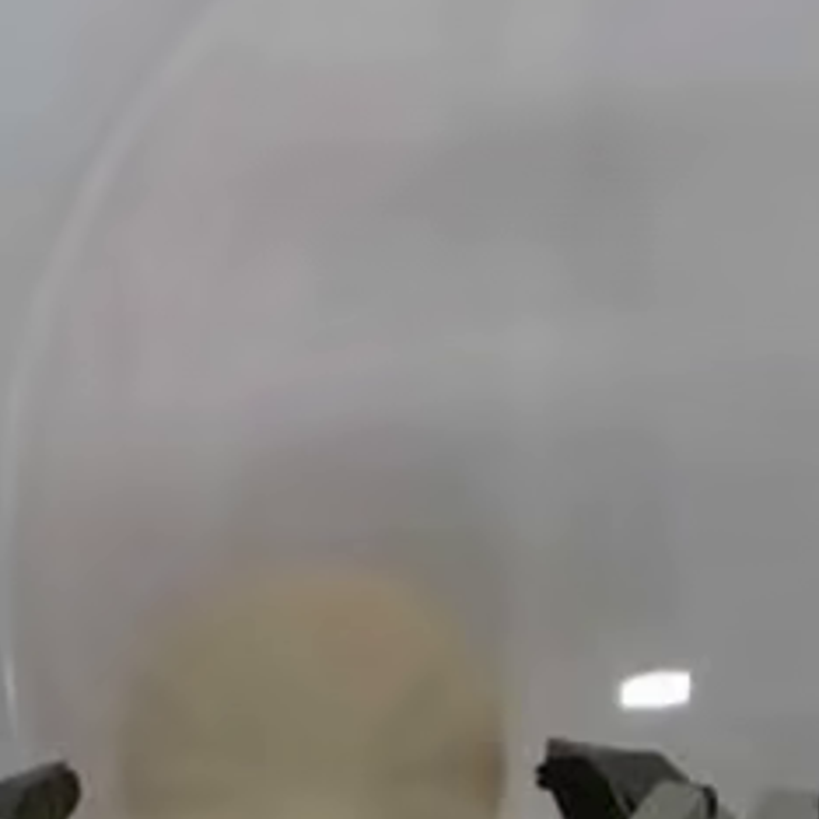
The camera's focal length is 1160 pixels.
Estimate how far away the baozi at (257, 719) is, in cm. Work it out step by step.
True span ≈ 8.0 cm
Edge pixels: (124, 719), (502, 719)
Apparent span = 502 − 124 = 378 px
Depth = focal length × true span ÷ apparent span = 1160 × 8.0 ÷ 378 = 24.6 cm
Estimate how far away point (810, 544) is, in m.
0.246
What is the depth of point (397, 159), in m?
0.241
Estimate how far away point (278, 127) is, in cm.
23.7
